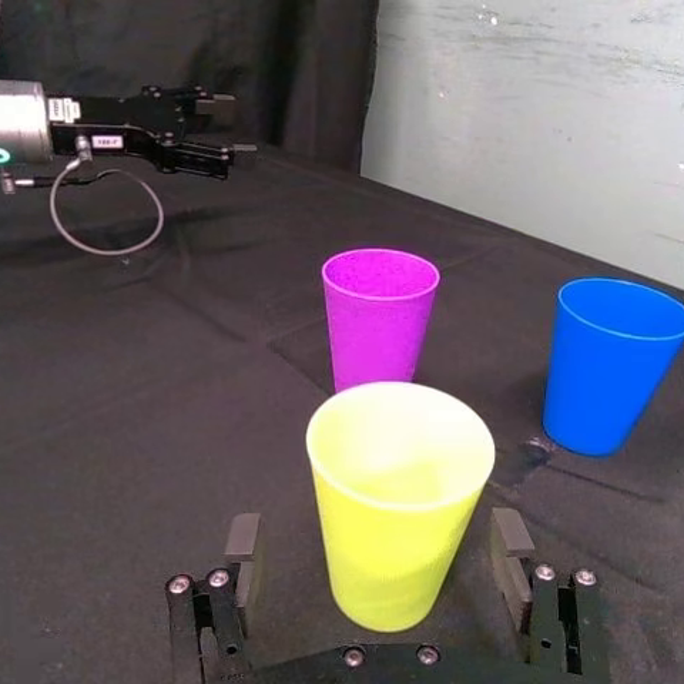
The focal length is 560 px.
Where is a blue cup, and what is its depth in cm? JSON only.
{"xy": [589, 398], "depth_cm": 28.3}
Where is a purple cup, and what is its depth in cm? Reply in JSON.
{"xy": [368, 349], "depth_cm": 29.9}
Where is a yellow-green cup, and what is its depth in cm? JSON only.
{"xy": [402, 455], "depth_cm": 22.8}
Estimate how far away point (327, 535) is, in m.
0.202
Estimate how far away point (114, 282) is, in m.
0.462
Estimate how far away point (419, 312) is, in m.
0.290
